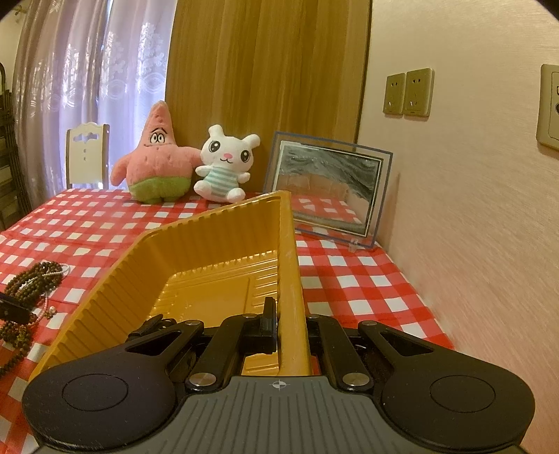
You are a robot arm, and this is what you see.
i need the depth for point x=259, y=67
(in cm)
about 51.7 cm
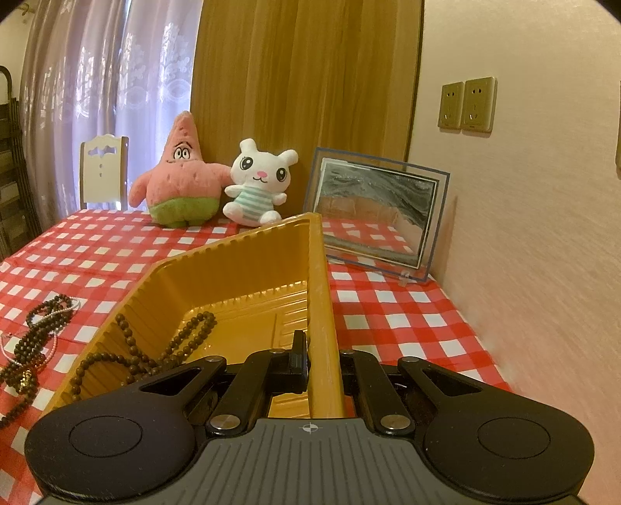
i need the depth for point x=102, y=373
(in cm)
about 15.5 cm
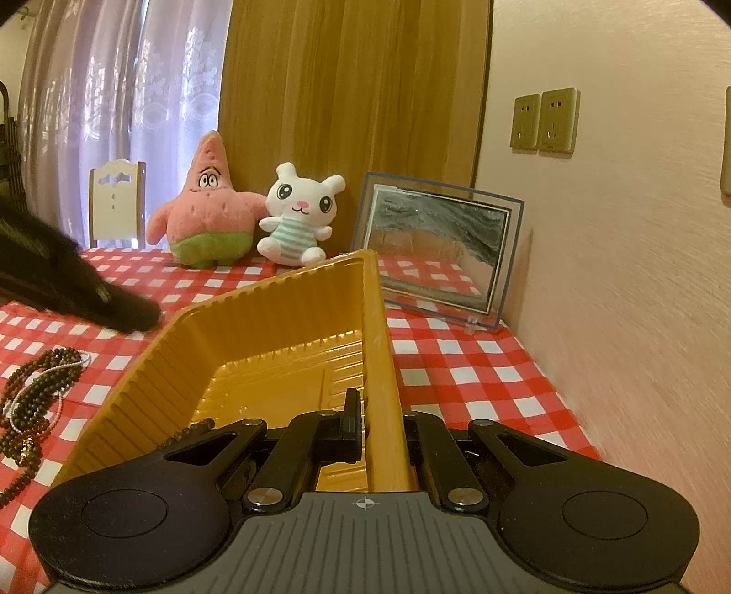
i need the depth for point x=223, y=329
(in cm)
about 28.9 cm
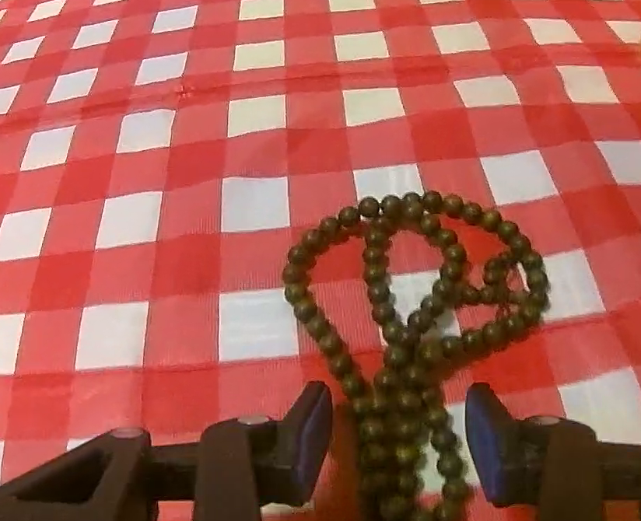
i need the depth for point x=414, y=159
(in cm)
about 23.3 cm
